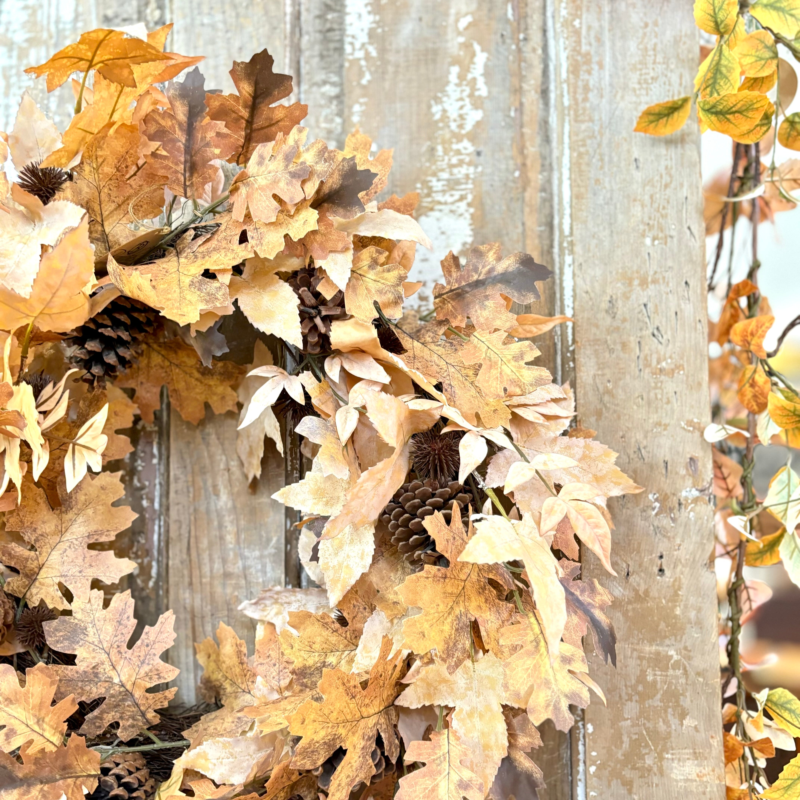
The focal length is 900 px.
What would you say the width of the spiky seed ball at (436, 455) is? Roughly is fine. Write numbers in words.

thirty-four millimetres

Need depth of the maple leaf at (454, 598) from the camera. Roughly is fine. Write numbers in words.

four hundred ninety-nine millimetres

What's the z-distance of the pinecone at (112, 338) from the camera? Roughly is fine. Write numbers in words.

five hundred sixty-eight millimetres

